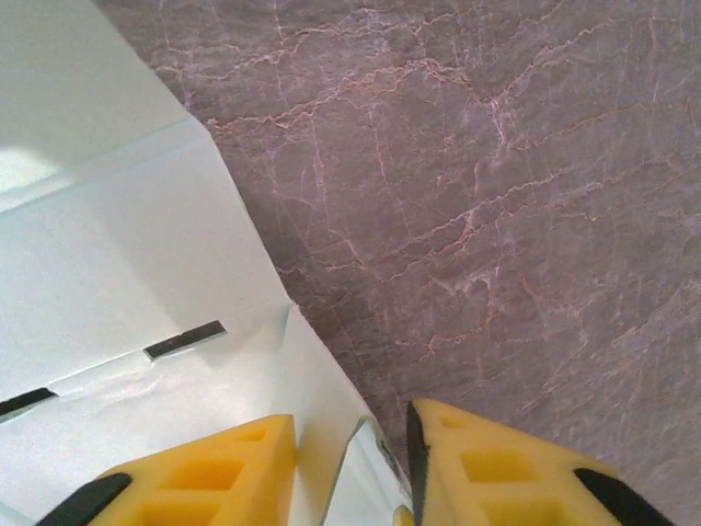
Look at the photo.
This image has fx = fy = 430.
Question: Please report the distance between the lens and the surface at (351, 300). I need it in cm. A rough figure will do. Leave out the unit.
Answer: 17

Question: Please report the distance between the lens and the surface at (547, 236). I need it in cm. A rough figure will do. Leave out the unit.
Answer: 20

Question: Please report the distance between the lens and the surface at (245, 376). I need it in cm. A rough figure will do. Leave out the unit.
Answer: 16

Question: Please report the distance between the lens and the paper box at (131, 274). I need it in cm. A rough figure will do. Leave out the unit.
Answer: 14

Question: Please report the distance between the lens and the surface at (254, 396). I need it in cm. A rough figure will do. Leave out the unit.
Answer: 17

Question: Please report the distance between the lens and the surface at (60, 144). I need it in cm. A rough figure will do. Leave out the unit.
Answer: 12

